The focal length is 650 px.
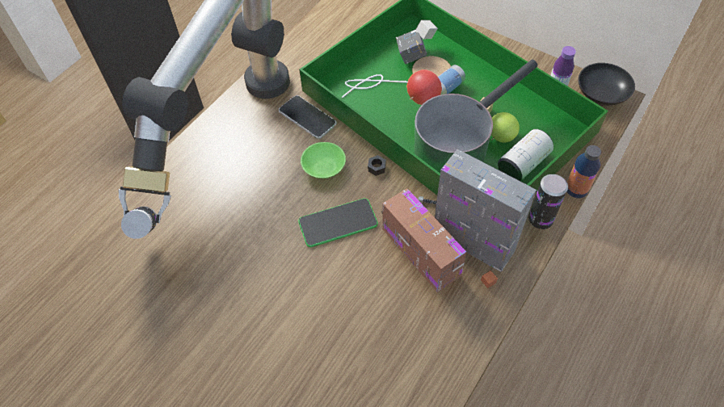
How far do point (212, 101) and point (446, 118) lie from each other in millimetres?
1622

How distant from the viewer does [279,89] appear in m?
1.58

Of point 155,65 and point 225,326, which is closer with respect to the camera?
point 225,326

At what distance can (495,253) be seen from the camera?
1.28 metres

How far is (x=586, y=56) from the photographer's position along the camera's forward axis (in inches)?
72.53

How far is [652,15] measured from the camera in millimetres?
1634

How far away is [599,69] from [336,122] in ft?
2.18

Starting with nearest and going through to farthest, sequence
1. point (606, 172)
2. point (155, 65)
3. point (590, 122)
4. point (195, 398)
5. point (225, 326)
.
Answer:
point (195, 398), point (225, 326), point (590, 122), point (606, 172), point (155, 65)

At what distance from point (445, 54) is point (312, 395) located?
931 mm

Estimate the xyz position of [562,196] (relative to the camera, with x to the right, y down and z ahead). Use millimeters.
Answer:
(396, -14, 1273)

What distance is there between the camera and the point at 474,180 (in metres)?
1.17

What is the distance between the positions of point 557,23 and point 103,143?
192.0 centimetres

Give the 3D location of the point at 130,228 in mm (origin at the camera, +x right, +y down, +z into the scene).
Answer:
(-437, 47, 1219)

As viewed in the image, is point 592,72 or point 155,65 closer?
point 592,72

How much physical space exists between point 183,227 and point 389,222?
44.7cm

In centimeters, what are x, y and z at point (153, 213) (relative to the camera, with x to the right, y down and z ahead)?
(-41.6, 2.0, 129.0)

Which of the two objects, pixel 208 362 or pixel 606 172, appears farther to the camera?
pixel 606 172

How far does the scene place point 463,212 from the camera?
124.4cm

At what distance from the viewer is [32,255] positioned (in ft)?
8.05

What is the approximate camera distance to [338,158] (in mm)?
1476

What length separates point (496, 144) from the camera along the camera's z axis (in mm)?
1498

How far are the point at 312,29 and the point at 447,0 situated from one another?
0.50m

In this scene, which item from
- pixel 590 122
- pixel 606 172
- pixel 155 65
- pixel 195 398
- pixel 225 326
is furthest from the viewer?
pixel 155 65
